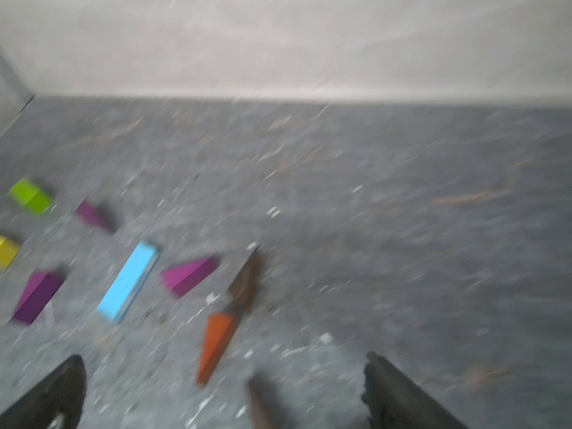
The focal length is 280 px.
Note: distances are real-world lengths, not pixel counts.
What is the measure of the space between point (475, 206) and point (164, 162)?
1.365ft

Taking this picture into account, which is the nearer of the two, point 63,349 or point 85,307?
point 63,349

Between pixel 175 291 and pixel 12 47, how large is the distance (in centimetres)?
65.2

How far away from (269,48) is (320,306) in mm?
364

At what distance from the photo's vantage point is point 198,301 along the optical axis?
0.312 metres

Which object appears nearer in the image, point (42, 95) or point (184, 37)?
point (184, 37)

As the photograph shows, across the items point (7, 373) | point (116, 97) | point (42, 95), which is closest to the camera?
point (7, 373)

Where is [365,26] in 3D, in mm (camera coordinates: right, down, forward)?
(104, -241, 410)

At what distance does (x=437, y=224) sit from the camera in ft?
1.172

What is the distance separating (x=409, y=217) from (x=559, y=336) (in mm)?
146

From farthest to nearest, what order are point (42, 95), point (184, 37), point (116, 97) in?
point (42, 95)
point (116, 97)
point (184, 37)

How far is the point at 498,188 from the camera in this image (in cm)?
38.0

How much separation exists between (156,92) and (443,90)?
1.611 feet

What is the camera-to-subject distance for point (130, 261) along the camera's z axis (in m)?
0.323

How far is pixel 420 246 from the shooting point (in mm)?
342

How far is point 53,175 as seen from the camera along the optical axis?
0.429 metres

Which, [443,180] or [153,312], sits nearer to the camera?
[153,312]

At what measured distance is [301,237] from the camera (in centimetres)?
35.2

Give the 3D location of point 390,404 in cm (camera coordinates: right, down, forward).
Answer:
(2.8, 5.0, 8.9)

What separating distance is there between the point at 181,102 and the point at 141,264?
0.317 metres

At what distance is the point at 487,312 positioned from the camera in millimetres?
307

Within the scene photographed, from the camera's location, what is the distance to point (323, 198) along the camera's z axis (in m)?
0.380

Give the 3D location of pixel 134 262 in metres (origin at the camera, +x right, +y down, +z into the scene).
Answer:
(-0.188, 0.056, 0.322)
